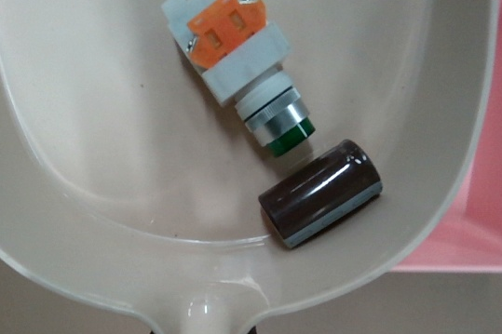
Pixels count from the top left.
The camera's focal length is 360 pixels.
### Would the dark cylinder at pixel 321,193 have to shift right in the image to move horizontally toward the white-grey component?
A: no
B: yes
A

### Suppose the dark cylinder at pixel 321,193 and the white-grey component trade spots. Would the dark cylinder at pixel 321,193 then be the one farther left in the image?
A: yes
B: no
A

